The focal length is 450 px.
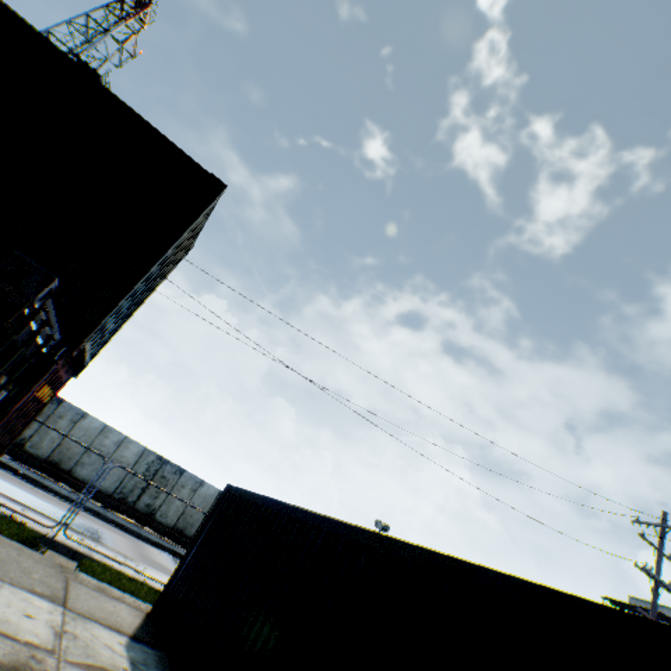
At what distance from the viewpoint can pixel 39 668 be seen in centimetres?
571

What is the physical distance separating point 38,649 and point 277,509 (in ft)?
12.1

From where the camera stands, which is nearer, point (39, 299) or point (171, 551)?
point (39, 299)

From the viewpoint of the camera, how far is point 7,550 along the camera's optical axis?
9.34 metres

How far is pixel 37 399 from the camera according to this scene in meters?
6.00

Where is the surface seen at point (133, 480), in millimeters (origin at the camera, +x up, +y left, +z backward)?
(-7680, 10822, -25320)

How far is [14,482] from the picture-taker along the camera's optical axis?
1854 centimetres

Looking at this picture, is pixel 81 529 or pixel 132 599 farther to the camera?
pixel 81 529

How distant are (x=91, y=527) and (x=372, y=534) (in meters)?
16.5

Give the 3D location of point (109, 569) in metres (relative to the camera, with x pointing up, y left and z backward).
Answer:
(-5.88, 5.68, -12.03)

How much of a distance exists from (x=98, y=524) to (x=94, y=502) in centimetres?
523

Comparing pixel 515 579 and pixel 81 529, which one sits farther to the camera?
pixel 81 529

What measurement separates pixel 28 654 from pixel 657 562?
19.4m

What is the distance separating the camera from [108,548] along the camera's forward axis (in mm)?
14746

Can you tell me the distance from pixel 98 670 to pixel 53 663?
698 millimetres

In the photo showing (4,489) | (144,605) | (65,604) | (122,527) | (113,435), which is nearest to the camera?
(65,604)

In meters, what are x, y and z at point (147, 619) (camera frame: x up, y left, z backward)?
(-5.83, 3.85, -9.80)

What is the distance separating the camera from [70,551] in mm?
12310

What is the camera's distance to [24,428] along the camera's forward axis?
270 inches

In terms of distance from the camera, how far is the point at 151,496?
83.9 feet

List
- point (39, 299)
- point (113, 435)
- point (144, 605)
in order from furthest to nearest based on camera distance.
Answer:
1. point (113, 435)
2. point (144, 605)
3. point (39, 299)

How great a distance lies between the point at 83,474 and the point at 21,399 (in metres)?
22.6

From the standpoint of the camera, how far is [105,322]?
18.6ft
